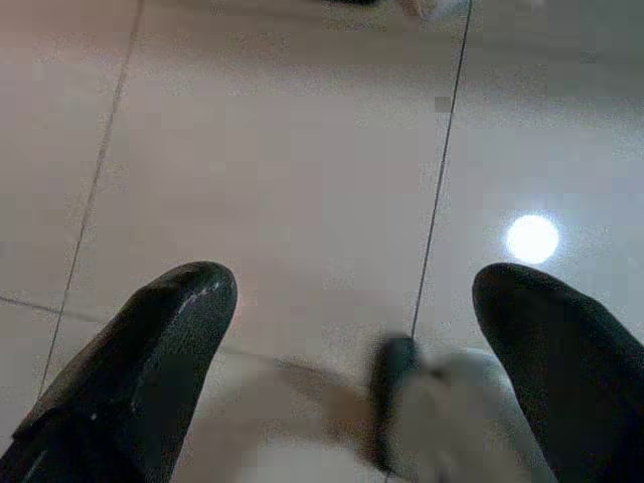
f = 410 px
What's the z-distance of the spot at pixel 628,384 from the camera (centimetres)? 6.2cm
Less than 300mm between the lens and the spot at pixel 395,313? no
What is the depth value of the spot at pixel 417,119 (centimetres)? 64.7cm
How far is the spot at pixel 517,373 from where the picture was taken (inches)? 3.5in
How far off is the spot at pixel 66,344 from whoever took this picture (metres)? 0.675m
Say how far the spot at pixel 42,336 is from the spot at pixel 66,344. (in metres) 0.045m
